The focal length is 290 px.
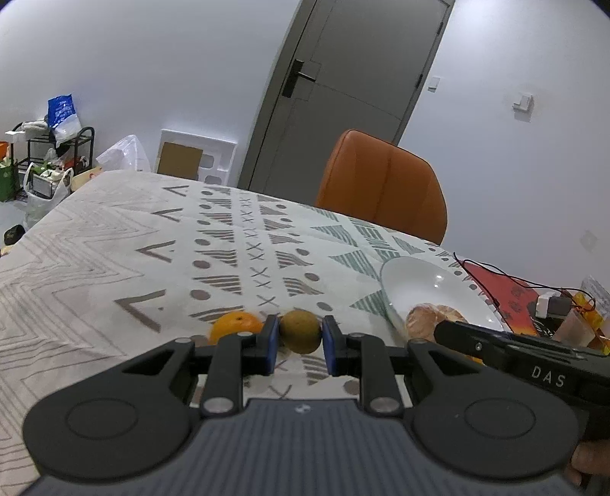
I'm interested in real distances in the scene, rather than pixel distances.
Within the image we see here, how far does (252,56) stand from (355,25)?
0.628 metres

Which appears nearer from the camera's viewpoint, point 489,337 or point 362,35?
point 489,337

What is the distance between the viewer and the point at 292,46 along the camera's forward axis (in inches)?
49.75

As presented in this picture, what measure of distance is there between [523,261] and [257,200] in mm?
960

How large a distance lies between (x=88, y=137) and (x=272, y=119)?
3.709 ft

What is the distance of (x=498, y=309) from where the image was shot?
0.465 meters

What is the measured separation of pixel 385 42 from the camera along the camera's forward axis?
1.300 meters

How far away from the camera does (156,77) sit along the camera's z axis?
3.972 feet

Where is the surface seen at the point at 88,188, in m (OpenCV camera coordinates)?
(-0.315, -0.098, 0.322)

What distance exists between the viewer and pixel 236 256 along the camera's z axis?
314 millimetres

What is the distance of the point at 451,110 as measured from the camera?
122.9cm

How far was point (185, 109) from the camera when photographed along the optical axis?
1.360 m

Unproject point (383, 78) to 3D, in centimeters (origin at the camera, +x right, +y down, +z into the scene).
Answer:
(49.4, -106.9, 143.4)

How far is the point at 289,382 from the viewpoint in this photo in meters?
0.205

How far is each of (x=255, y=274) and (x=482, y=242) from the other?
1.077 metres

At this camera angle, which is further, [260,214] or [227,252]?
[260,214]

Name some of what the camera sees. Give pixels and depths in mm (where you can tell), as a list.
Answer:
- orange (236, 326)
- small green-brown fruit (300, 331): 135 mm
- patterned tablecloth (114, 267): 226 mm

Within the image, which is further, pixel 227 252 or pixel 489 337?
pixel 227 252
